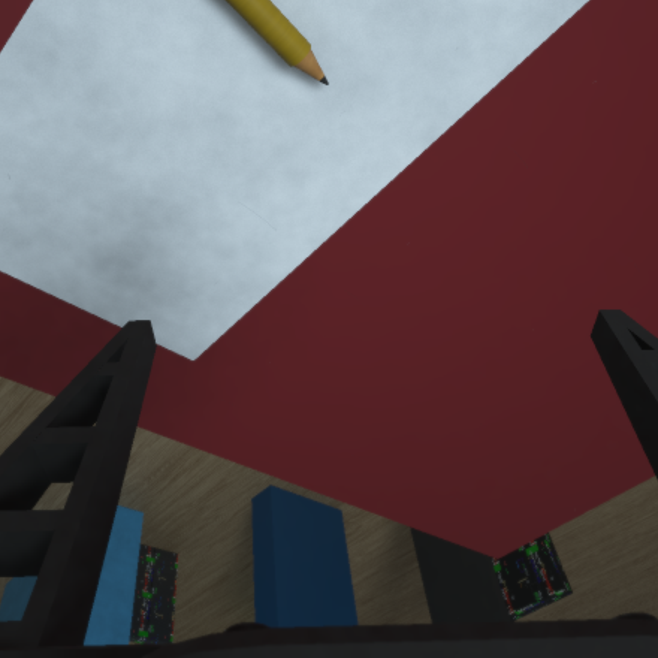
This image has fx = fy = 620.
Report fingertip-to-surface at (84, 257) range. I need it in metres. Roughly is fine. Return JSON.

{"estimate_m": 0.34}

